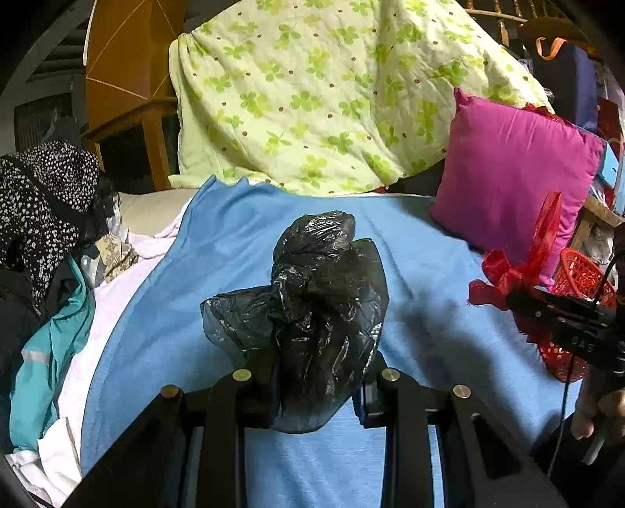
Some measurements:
Query: Nearer to camera: the surface at (289, 289), or the surface at (408, 173)? Answer in a sentence.
Result: Of the surface at (289, 289) and the surface at (408, 173), the shallower in depth is the surface at (289, 289).
Query: Nearer to camera: the blue blanket at (164, 313), or the surface at (335, 340)? Answer in a sentence.
Result: Of the blue blanket at (164, 313) and the surface at (335, 340), the shallower in depth is the surface at (335, 340).
Query: Nearer to camera: the surface at (452, 177), or the crumpled black plastic bag at (313, 309)? Answer in a sentence.
Result: Of the surface at (452, 177) and the crumpled black plastic bag at (313, 309), the shallower in depth is the crumpled black plastic bag at (313, 309).
Query: Nearer to camera: the surface at (107, 290), or the surface at (489, 340)? Answer in a sentence.
Result: Of the surface at (107, 290) and the surface at (489, 340), the shallower in depth is the surface at (489, 340).
